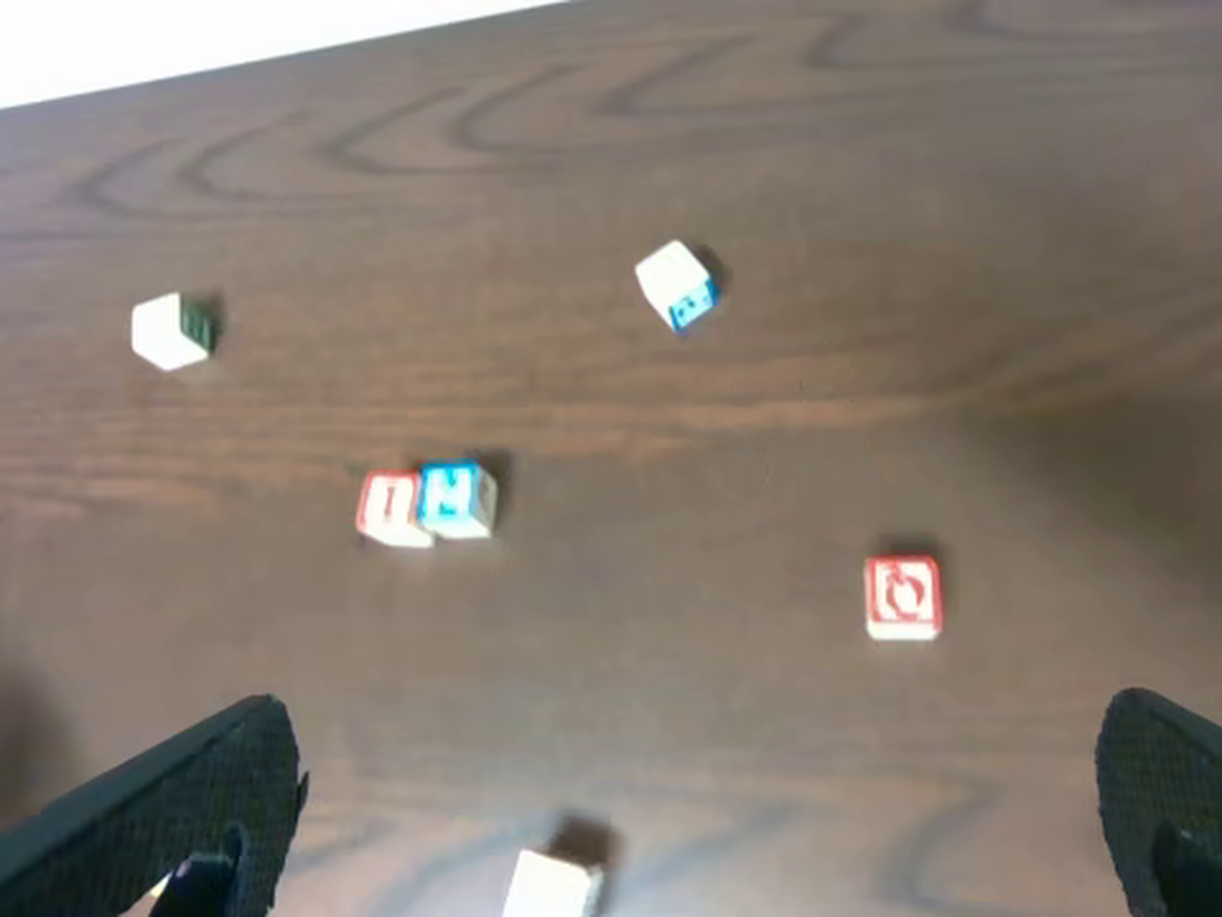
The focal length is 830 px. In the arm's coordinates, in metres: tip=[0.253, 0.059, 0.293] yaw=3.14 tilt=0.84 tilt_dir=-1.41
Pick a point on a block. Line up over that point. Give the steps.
Block: pixel (905, 576)
Spot straight below the gripper: (807, 792)
Gap right in the picture: about 0.050 m
Gap up in the picture: about 0.089 m
Picture right, in the arm's axes = (cos(yaw), sin(yaw)) = (cos(3.14), sin(3.14)) = (-1.000, 0.002)
Picture up, in the arm's axes = (-sin(yaw), cos(yaw)) = (-0.002, -1.000)
Move = gap right * picture right + gap up * picture up = 0.050 * (-1.000, 0.002) + 0.089 * (-0.002, -1.000) = (-0.050, -0.089) m
New position = tip + move = (0.253, 0.059) + (-0.050, -0.089) = (0.203, -0.030) m
Distance to move = sqrt((-0.050)^2 + (-0.089)^2) = 0.102 m
Lined up before the move (within 0.02 m)? 0.102 >= 0.02, so no
